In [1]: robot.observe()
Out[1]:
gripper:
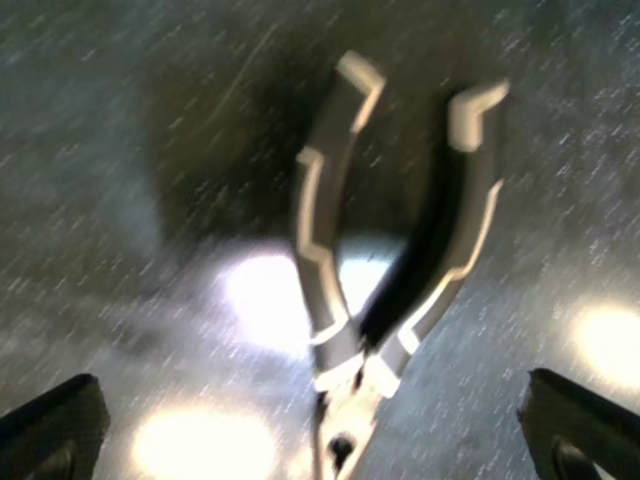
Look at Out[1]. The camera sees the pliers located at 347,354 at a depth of 136 mm.
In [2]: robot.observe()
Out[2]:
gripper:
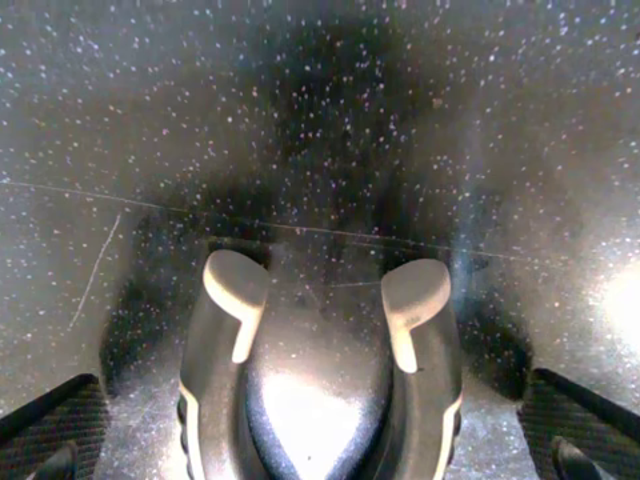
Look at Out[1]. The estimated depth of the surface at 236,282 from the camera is 136 mm.
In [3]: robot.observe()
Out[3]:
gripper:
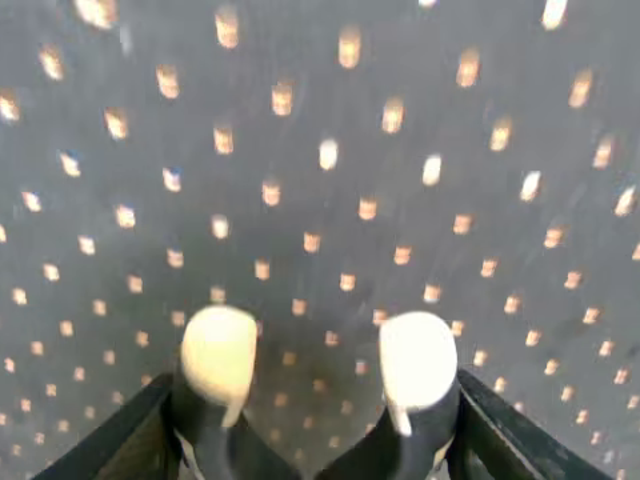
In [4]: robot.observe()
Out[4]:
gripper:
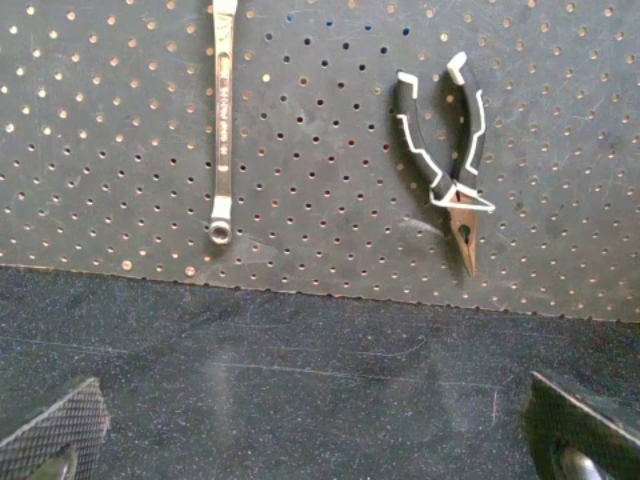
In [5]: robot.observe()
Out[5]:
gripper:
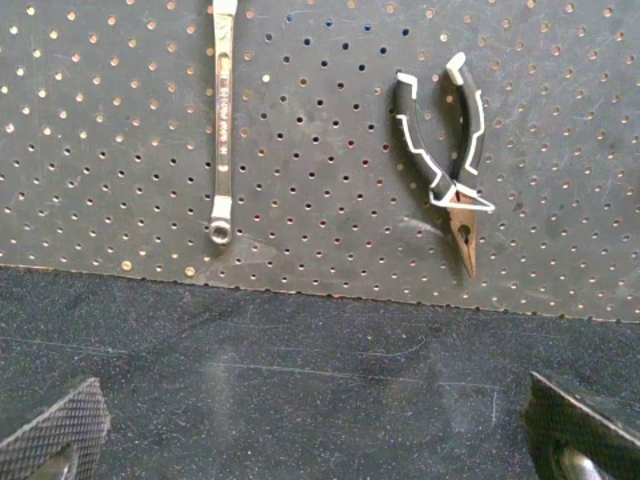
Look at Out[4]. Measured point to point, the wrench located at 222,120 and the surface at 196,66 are 39 mm apart.
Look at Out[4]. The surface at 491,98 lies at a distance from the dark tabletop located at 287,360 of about 231 mm.
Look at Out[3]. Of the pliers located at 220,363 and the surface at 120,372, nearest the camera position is the pliers located at 220,363.
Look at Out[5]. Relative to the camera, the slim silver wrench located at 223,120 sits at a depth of 295 mm.
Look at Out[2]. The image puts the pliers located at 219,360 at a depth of 75 mm.
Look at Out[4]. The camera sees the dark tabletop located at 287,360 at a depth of 299 mm.
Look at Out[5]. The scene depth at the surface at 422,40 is 287 mm.
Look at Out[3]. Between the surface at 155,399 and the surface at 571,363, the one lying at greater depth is the surface at 571,363.
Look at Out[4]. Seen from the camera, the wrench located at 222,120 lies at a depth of 295 mm.
